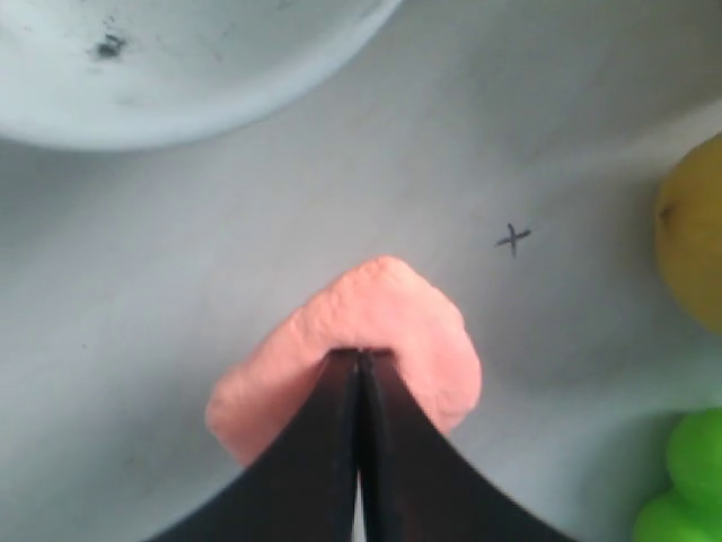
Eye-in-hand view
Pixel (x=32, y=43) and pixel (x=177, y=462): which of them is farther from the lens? pixel (x=177, y=462)
